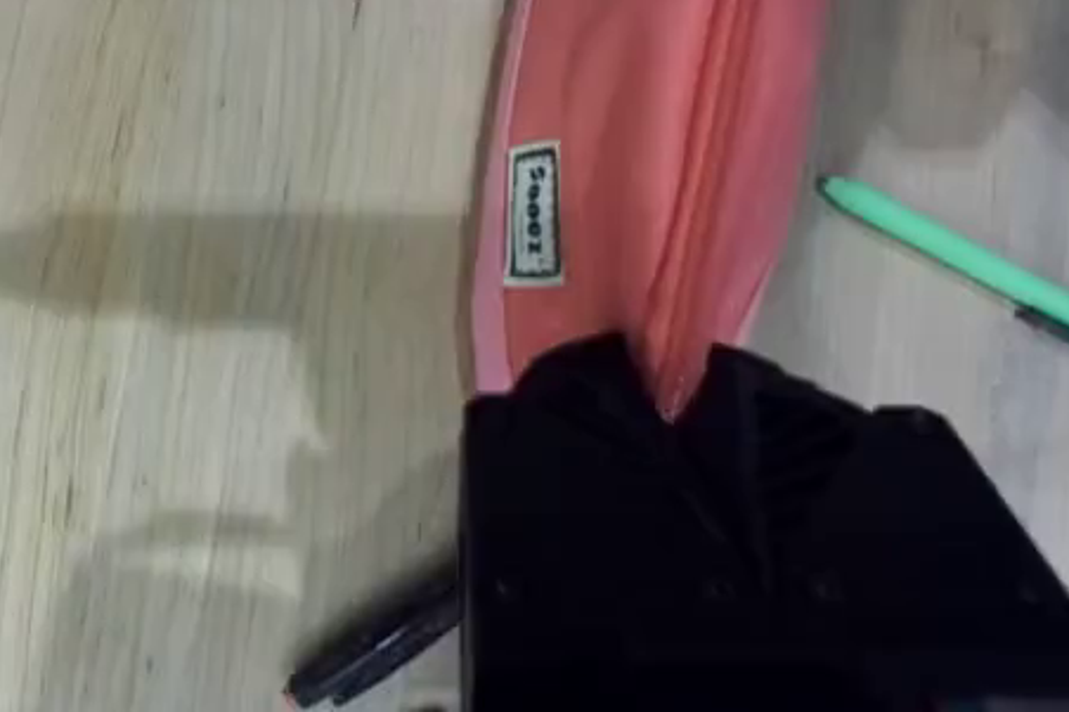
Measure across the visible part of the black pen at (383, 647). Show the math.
Real size ≈ 1.6 cm
Endpoints: (364, 618), (396, 667)
Apparent size = sqrt((396 - 364)^2 + (667 - 618)^2) = 59 px
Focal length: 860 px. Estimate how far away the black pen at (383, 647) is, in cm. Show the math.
Distance = focal length * real size / apparent size = 860 * 1.6 / 59 = 23.3 cm
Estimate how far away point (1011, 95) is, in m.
0.295
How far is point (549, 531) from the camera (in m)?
0.111
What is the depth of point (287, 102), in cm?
25.4
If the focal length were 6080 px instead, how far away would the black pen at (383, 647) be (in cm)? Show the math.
Distance = focal length * real size / apparent size = 6080 * 1.6 / 59 = 164.9 cm
